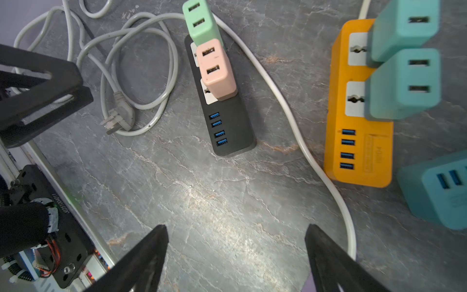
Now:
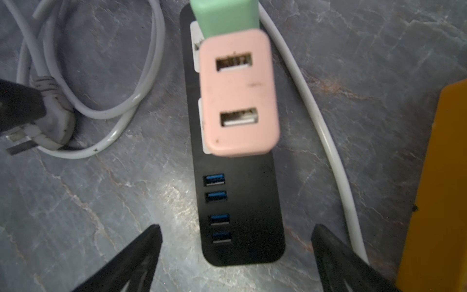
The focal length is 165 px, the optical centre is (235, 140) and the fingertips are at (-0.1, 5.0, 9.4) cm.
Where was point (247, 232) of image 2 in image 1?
[234, 135]
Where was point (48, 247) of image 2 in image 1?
[130, 188]
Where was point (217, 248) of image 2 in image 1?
[220, 147]
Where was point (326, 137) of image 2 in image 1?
[272, 85]
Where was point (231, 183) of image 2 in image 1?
[222, 114]
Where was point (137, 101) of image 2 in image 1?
[168, 93]
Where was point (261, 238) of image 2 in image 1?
[241, 134]
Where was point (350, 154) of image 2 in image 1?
[288, 92]
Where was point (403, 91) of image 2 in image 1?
[312, 51]
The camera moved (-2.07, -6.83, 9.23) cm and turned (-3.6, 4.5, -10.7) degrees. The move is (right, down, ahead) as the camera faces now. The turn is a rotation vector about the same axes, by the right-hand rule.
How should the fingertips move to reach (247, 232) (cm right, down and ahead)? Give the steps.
Match in image 1: (234, 135)
Lens distortion: small
Without the rotation = (234, 135) rotated by (3.6, -4.5, 10.7) degrees = (223, 123)
Parallax in y = 123 - 232 = -109 px
Pixels from centre = 123 - 140 = -17 px
Depth = (focal length × move down - pixels from centre × move ahead) / parallax = (165 × (-6.83) - (-17) × 9.23) / (-109) = (-1126.95 - (-156.91)) / (-109) = -970.04 / (-109) = 8.9 cm
Right of the camera ≈ 0.7 cm
Down from the camera ≈ 4.7 cm
Offset = (right, down, depth) - fingertips = (0.7, 4.7, 8.9) - (-0.1, 5.0, 9.4) = (0.8, -0.3, -0.5) cm
Between the fingers? yes
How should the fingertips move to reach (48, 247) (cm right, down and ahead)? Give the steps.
Match in image 1: (130, 188)
Lens distortion: small
Without the rotation = (130, 188) rotated by (3.6, -4.5, 10.7) degrees = (106, 157)
Parallax in y = 157 - 247 = -90 px
Pixels from centre = 157 - 140 = 17 px
Depth = (focal length × move down - pixels from centre × move ahead) / parallax = (165 × (-6.83) - 17 × 9.23) / (-90) = (-1126.95 - 156.91) / (-90) = -1283.86 / (-90) = 14.3 cm
Right of the camera ≈ -16.3 cm
Down from the camera ≈ 8.7 cm
Offset = (right, down, depth) - fingertips = (-16.3, 8.7, 14.3) - (-0.1, 5.0, 9.4) = (-16.2, 3.7, 4.9) cm
Between the fingers? no
